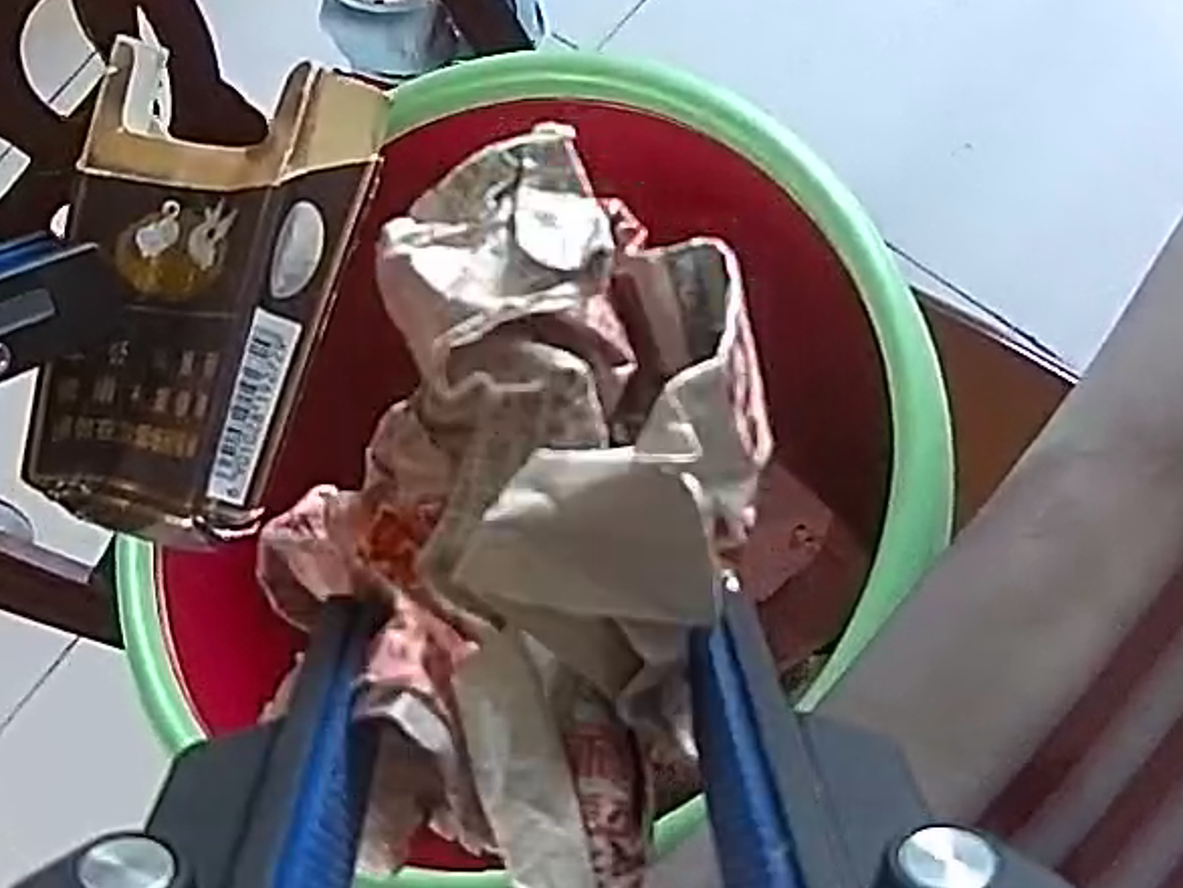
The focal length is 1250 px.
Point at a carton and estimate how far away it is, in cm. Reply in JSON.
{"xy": [202, 321], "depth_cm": 21.9}
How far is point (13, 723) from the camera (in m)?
1.13
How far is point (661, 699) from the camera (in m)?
0.11
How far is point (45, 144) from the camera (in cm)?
44.8
